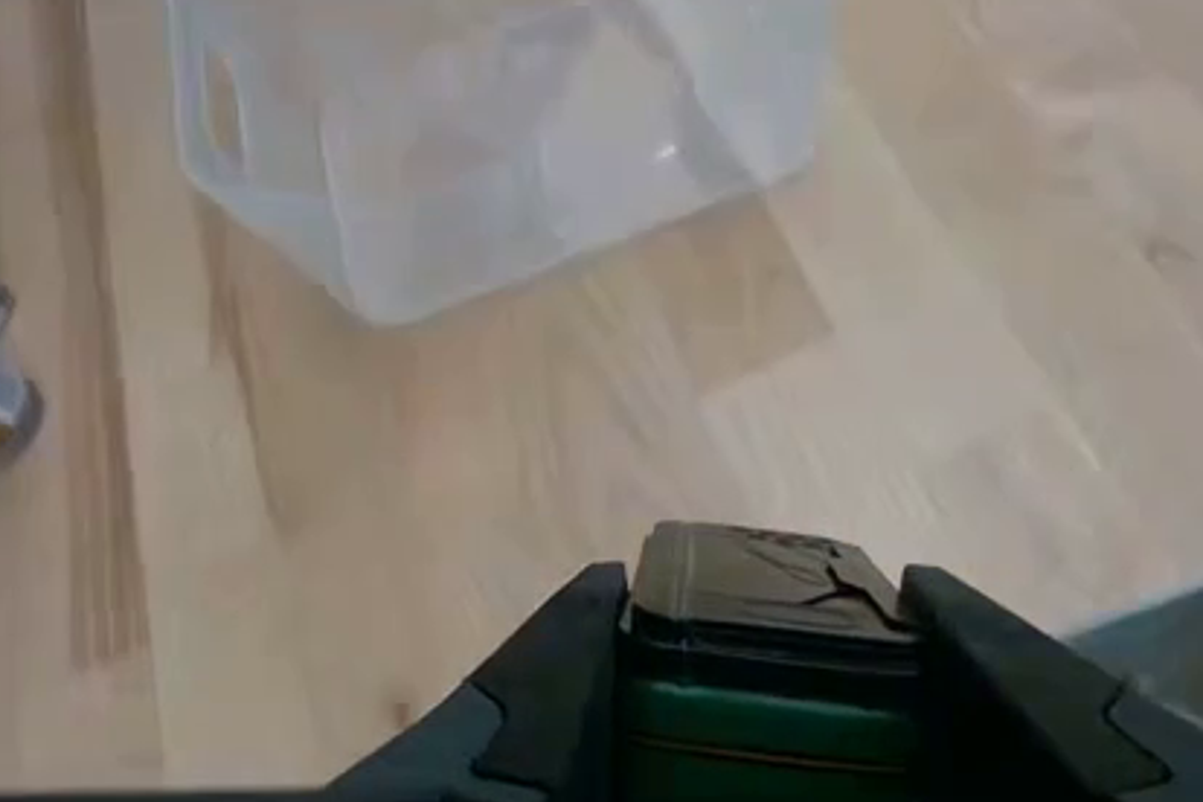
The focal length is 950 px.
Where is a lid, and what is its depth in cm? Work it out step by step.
Position in the image: (762, 608)
Endpoints: (631, 596), (911, 629)
Span in the image = sqrt((911 - 631)**2 + (629 - 596)**2) = 282 px
True span ~ 2.7 cm
Depth = focal length * true span / span in the image = 950 * 2.7 / 282 = 9.1 cm
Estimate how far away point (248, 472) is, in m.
0.312
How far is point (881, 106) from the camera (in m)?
0.330
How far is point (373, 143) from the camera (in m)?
0.368
